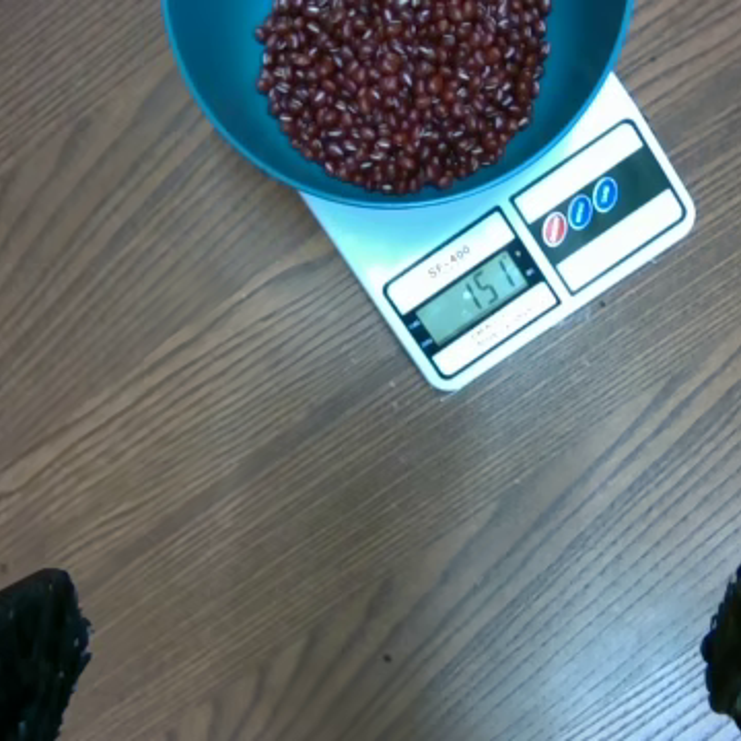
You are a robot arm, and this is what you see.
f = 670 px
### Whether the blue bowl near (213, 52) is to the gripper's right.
No

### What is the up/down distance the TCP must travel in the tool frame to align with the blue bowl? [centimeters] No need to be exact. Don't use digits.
Seven centimetres up

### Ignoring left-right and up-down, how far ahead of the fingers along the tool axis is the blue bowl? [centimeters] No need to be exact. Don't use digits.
Twenty-two centimetres

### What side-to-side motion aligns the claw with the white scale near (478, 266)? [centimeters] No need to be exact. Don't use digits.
Three centimetres right

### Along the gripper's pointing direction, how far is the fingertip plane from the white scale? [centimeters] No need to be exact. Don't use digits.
Twenty-four centimetres

